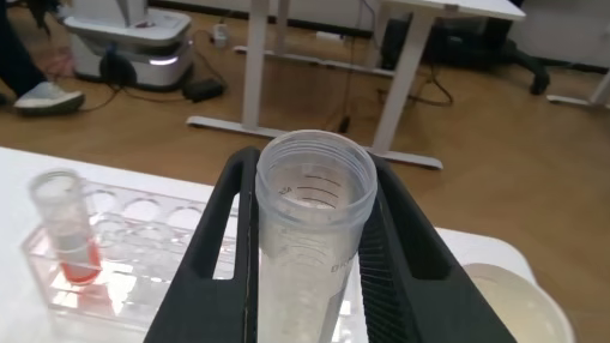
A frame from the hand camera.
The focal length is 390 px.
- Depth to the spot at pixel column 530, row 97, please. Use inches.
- 102.2 in
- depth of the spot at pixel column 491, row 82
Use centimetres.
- 272.7 cm
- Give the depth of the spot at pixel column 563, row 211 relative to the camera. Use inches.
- 67.1 in
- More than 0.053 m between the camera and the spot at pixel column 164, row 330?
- yes
